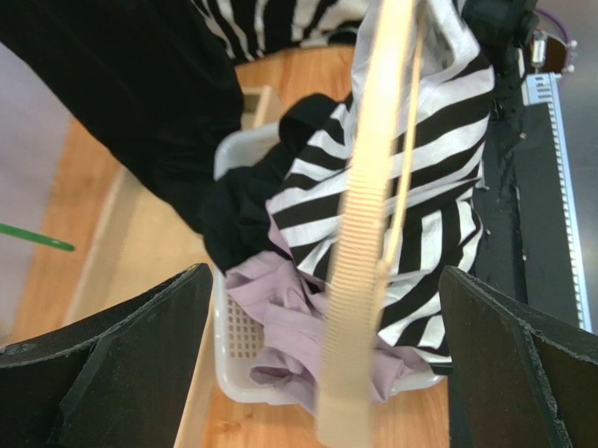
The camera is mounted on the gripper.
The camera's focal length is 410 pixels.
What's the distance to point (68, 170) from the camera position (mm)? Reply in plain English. Judging by eye, point (68, 170) is 788 mm from the camera.
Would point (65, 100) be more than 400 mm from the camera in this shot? yes
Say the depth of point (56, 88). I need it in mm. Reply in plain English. In this image, the depth of point (56, 88) is roughly 549 mm.
